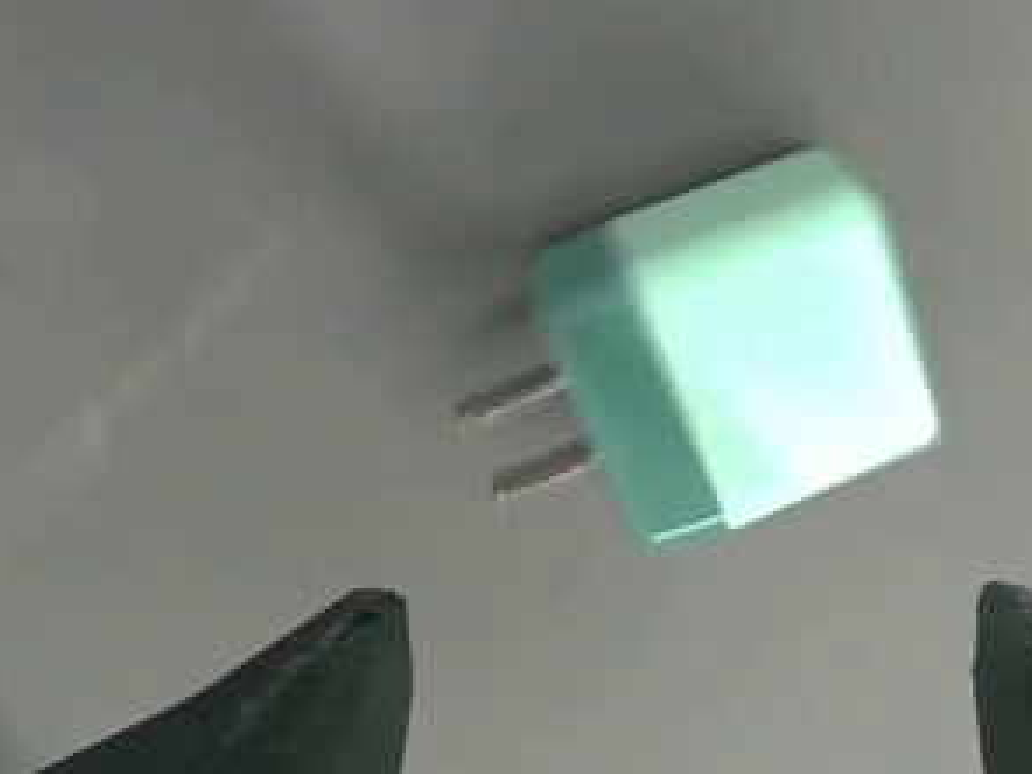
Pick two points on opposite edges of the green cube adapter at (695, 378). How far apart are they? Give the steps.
True size ≈ 4.5 cm
Edges: (634, 211), (748, 523)
Size in pixels = √((748 − 634)² + (523 − 211)²) = 332 px
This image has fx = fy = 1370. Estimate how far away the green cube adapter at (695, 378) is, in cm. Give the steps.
Distance = focal length × true size / size in pixels = 1370 × 4.5 / 332 = 18.6 cm
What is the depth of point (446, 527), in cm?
20.9
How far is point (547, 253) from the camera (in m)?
0.190
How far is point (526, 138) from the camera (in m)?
0.184
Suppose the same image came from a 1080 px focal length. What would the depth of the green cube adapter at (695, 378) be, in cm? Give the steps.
Distance = focal length × true size / size in pixels = 1080 × 4.5 / 332 = 14.6 cm
